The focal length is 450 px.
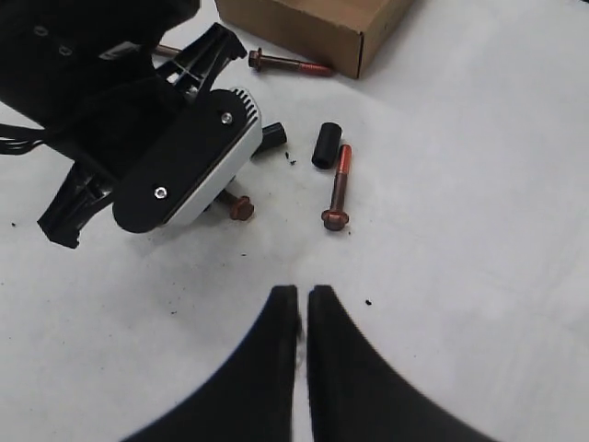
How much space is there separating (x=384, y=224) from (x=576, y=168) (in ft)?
0.519

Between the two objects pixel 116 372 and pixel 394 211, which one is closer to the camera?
pixel 116 372

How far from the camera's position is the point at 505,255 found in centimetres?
32.5

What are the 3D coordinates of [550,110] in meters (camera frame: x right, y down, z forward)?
(0.212, -0.076, 0.379)

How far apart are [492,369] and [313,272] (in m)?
0.131

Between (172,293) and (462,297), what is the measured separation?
0.203 meters

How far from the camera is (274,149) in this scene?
1.220 ft

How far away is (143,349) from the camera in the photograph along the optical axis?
30.5 centimetres

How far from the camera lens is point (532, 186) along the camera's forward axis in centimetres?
34.9

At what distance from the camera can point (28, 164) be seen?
37.4 centimetres

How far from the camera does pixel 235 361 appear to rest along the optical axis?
0.263 ft

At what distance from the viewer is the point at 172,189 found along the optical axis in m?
0.196

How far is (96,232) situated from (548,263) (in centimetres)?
33.2

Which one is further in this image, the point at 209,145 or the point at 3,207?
the point at 3,207

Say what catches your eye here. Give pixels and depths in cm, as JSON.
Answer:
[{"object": "cardboard box", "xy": [313, 22], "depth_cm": 36.4}, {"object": "bolt", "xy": [340, 184], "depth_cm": 34.5}, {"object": "sleeve", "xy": [327, 144], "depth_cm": 35.5}]

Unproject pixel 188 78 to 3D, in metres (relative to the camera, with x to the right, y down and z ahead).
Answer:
(-0.064, -0.072, 0.266)

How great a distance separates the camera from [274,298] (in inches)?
4.29

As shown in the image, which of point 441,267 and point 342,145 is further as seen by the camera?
point 342,145
